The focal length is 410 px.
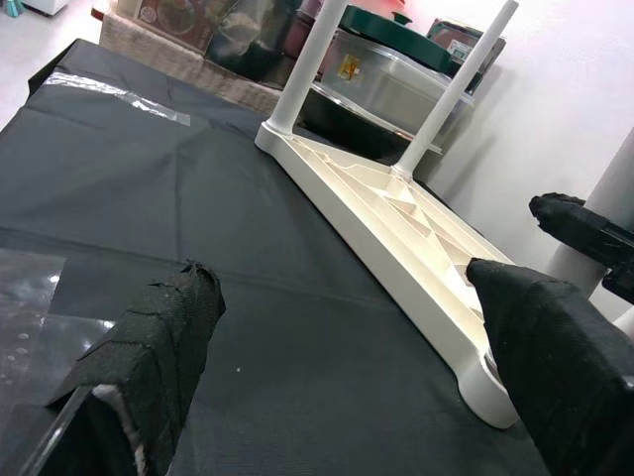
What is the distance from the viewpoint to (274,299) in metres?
0.33

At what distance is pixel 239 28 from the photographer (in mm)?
1043

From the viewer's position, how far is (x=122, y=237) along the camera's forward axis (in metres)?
0.30

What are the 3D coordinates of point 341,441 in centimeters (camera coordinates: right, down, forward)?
(1.2, 12.2, 24.5)

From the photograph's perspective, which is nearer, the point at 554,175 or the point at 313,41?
the point at 313,41

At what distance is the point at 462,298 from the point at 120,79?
553 mm

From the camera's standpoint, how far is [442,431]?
11.82 inches

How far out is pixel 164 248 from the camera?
31.7 cm

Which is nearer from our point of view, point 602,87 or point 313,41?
point 313,41

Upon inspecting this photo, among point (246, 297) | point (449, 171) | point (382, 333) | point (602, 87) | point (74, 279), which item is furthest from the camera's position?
point (449, 171)

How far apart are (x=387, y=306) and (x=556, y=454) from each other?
0.35 metres

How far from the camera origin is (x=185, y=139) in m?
0.52

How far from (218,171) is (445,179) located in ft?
2.27

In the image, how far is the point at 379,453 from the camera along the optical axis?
0.25m

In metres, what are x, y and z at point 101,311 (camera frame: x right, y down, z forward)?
(-0.129, 0.042, 0.237)

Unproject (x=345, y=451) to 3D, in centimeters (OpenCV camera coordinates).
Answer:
(1.4, 12.6, 24.1)

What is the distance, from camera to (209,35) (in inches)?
41.33

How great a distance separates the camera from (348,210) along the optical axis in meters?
0.51

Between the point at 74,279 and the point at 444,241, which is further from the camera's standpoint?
the point at 444,241

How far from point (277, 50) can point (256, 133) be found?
58.7 centimetres

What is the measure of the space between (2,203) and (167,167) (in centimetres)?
17.8

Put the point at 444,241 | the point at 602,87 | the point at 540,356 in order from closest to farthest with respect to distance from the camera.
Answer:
the point at 540,356 < the point at 444,241 < the point at 602,87

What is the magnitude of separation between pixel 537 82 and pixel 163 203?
0.86 meters
